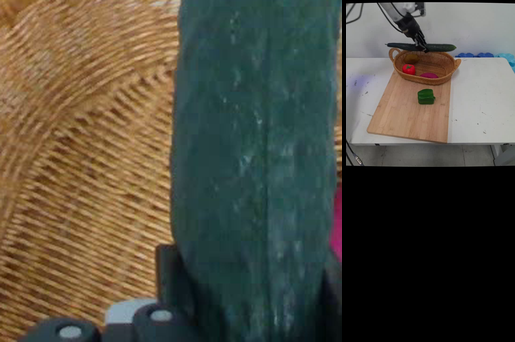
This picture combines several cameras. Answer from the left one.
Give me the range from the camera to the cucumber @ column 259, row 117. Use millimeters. 163 mm
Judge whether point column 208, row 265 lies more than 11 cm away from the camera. Yes
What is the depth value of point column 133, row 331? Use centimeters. 14.5 cm
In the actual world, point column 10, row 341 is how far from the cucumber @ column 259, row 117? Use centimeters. 25.1 cm
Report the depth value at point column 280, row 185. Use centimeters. 16.2 cm
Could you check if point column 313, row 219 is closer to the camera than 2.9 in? No
